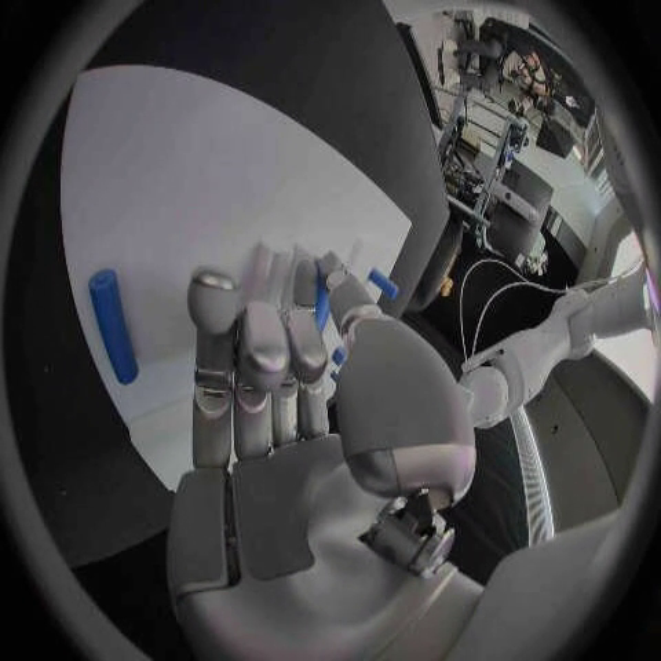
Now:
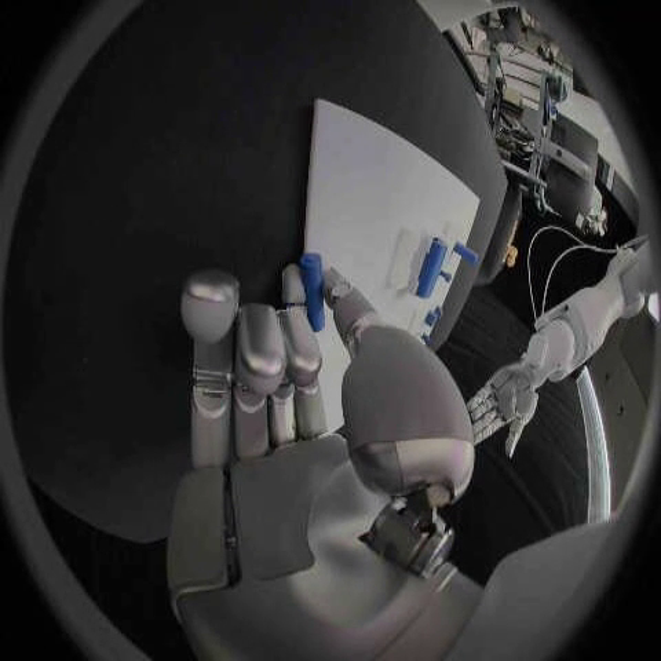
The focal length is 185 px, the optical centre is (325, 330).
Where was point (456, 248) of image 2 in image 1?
[373, 278]
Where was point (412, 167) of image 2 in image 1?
[280, 147]
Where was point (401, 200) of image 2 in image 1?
[255, 198]
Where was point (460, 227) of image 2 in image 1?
[382, 251]
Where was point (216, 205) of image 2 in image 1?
moved
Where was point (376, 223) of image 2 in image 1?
[202, 235]
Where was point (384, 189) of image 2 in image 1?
[214, 180]
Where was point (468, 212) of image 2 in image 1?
[396, 234]
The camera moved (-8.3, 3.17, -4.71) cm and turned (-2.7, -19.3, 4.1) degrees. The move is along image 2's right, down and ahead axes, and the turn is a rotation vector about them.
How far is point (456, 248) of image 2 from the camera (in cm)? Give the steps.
Same point in image 1: (373, 278)
Lens distortion: too large to triangulate
Depth ≈ 25.5 cm
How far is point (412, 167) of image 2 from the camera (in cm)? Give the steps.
Same point in image 1: (280, 147)
Lens distortion: too large to triangulate
Depth ≈ 13.4 cm
